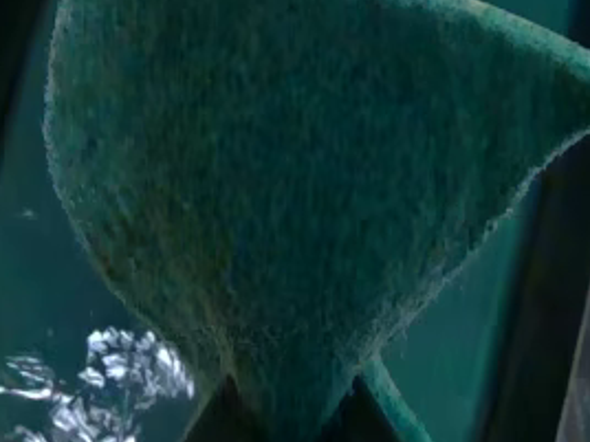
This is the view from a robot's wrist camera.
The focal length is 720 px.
(1) How far does pixel (364, 51) lie from the point of view of this shot, in cm?
Solution: 7.6
(2) How far is pixel (73, 278) from me, looking through this camera, in cm?
Solution: 22.1
(3) Pixel (27, 95) and pixel (318, 324): which of them is farther from the lens?
Solution: pixel (27, 95)
